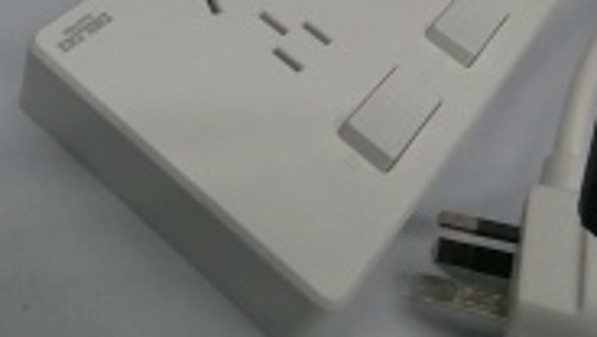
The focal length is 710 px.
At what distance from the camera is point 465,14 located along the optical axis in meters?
0.192

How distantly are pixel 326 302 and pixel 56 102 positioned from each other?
7.1 centimetres

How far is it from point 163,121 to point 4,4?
6.5 cm

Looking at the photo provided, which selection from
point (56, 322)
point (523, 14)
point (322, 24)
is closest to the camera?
point (56, 322)

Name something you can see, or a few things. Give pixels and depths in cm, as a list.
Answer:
- white three-pin plug (527, 296): 14.8 cm
- power strip (313, 37): 17.2 cm

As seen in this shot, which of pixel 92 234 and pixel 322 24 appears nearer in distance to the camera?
pixel 92 234

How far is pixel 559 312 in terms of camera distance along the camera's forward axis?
14.6 cm

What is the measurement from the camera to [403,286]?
17.5cm

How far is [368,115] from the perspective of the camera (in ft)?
0.536

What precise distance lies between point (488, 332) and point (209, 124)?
8.2 cm

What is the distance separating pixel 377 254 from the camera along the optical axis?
148 mm

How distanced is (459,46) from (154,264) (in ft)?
0.305

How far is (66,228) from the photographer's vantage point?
0.152 meters

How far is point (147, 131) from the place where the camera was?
0.143 m

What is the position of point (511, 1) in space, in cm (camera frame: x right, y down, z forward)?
(5.9, -4.8, 20.4)

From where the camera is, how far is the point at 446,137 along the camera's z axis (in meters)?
0.170

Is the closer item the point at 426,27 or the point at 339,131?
the point at 339,131

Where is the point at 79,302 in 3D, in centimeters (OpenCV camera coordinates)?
(-4.6, 2.8, 14.6)
